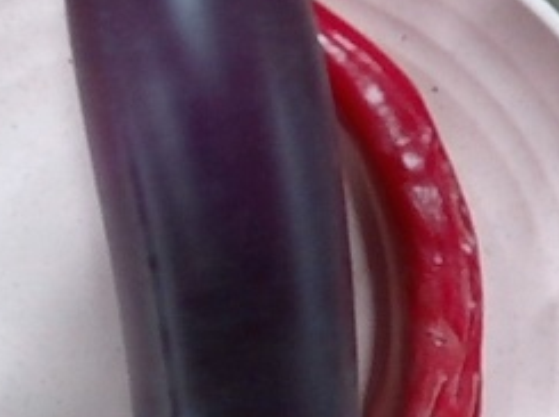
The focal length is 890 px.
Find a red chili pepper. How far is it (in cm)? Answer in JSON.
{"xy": [423, 397], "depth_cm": 17.5}
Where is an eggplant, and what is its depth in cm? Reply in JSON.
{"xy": [195, 42], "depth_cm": 11.8}
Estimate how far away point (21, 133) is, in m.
0.167
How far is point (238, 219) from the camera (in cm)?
12.3
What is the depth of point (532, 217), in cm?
18.2
